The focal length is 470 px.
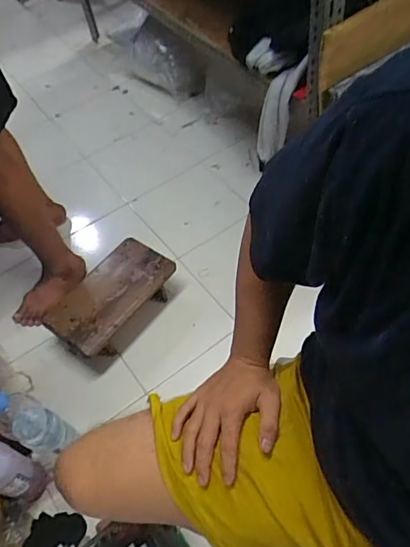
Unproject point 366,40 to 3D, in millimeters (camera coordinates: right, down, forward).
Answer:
(346, -499, 999)

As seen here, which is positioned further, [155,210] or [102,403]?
[155,210]

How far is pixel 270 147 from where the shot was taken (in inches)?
50.56

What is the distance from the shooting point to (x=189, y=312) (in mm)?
1228

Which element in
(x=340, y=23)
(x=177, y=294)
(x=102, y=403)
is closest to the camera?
(x=340, y=23)

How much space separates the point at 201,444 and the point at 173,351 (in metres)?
0.68

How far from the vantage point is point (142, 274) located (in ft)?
3.98

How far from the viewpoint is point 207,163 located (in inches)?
58.95

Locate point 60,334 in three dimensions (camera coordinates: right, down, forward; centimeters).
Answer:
(-34.8, 14.8, 113.6)

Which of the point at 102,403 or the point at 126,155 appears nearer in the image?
the point at 102,403

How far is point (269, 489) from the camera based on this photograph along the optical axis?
49.0 cm

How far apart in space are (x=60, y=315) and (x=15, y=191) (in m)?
0.32

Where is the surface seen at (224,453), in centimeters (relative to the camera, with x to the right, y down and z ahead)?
(2.1, 19.6, 50.5)

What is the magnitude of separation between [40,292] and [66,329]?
0.21 meters

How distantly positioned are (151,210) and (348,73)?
694 mm

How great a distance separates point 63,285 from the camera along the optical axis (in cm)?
131.6

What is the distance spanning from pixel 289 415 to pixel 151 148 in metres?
1.36

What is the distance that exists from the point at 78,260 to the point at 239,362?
89.3 cm

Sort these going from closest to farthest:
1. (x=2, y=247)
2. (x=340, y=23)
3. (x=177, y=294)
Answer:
(x=340, y=23), (x=177, y=294), (x=2, y=247)

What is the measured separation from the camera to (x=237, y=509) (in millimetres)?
527

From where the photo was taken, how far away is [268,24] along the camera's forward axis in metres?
1.22

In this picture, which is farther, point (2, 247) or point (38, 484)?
point (2, 247)

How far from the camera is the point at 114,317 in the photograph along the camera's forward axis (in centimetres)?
116.1
